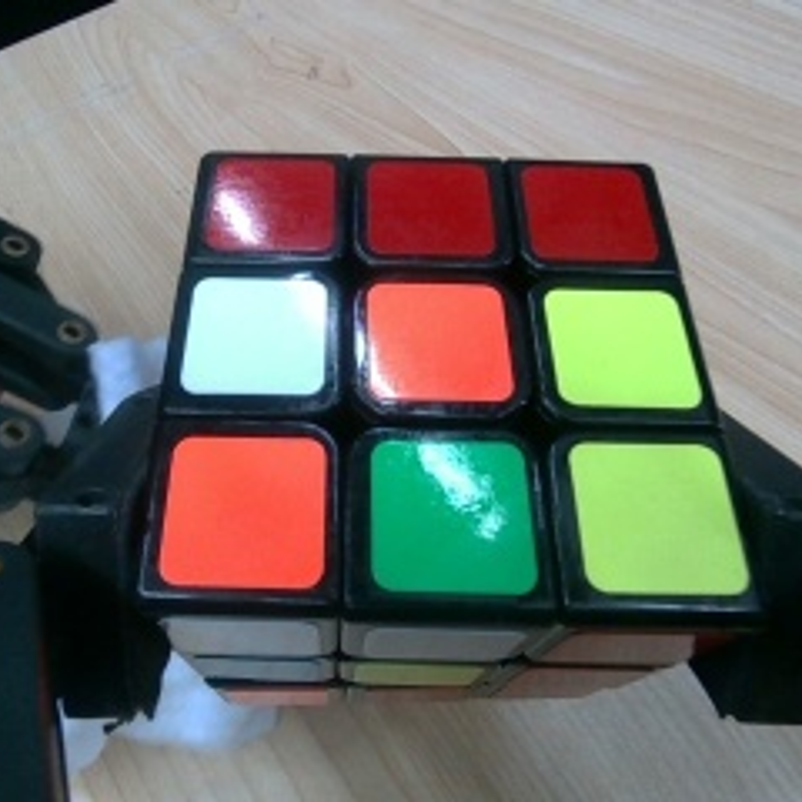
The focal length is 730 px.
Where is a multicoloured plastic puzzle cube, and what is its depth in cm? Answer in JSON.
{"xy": [436, 379], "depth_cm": 6.5}
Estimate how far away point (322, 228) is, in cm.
7.3
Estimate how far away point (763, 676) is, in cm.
6.6
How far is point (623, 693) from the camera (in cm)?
15.7
